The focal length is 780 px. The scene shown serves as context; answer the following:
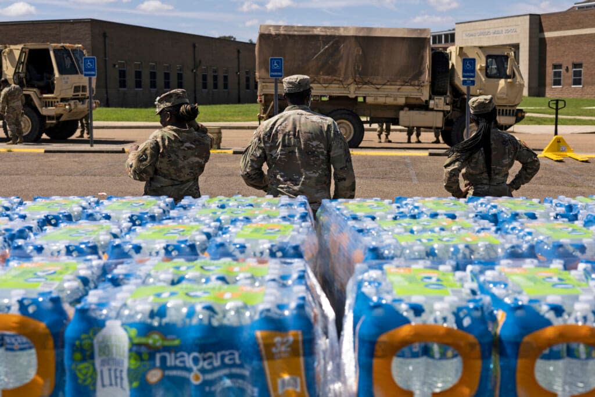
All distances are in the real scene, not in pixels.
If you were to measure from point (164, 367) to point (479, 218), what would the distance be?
74.9 inches

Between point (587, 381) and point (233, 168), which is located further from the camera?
point (233, 168)

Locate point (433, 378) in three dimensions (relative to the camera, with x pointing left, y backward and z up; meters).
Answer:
(-0.37, -2.15, -0.49)

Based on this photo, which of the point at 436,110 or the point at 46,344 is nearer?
the point at 46,344

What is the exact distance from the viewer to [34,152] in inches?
770

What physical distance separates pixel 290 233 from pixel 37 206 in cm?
153

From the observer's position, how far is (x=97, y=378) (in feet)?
7.16

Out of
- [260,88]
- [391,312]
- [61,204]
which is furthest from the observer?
[260,88]

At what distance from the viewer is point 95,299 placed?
2248mm

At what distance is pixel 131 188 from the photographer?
1374 cm

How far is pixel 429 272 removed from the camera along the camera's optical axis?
2443 millimetres

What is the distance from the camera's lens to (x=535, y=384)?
2178mm

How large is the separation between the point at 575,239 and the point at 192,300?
1.59m

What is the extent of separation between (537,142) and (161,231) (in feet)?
71.8

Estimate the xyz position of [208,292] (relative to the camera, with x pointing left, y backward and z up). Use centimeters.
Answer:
(25, -224, -27)

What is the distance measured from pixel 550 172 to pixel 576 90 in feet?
194

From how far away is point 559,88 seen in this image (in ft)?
238

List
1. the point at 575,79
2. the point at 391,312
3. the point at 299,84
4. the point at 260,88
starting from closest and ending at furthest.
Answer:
the point at 391,312, the point at 299,84, the point at 260,88, the point at 575,79

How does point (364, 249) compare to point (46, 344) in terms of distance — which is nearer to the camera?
point (46, 344)

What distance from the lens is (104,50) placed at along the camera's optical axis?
53906 mm

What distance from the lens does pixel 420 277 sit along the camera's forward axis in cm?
237

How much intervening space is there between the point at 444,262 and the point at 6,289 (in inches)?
56.9

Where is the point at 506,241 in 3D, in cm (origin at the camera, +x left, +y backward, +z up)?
(-79, -295, -16)
